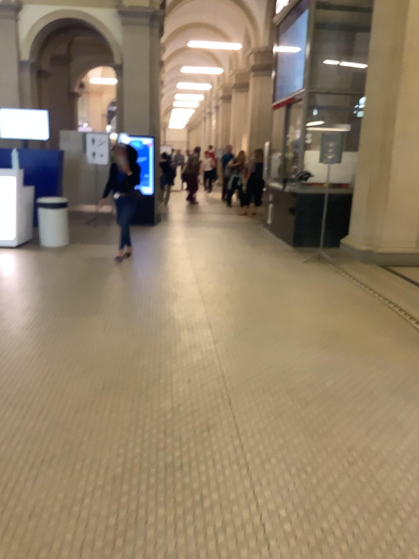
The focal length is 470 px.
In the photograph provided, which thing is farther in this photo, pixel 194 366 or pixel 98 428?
pixel 194 366

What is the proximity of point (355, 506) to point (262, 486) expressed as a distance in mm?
409

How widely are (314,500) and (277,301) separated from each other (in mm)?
2825

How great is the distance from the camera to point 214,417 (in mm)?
2688

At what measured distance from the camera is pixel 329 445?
2.45 meters

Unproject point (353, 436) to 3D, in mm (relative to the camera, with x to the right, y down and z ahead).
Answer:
(785, 884, 2539)

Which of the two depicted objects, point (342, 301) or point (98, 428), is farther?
point (342, 301)

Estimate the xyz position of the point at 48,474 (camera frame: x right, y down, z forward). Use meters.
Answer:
(-0.74, 0.92, 2.16)

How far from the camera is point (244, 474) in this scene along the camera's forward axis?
221cm

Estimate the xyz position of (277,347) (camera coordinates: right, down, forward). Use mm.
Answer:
(542, 584, 3711)

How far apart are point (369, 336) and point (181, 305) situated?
173cm

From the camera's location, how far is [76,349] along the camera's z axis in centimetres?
352

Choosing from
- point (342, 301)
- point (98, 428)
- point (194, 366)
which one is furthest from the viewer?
point (342, 301)

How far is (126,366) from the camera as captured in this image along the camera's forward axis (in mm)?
3266

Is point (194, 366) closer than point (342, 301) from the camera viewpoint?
Yes

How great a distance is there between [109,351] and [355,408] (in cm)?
178

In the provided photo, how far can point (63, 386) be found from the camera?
2.96 m

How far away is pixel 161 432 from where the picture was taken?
8.26ft

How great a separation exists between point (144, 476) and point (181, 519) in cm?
33

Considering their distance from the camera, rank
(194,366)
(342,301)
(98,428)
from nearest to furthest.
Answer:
(98,428) < (194,366) < (342,301)

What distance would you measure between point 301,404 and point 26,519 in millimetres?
1635

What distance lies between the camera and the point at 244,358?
137 inches

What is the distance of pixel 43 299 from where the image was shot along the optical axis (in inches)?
179
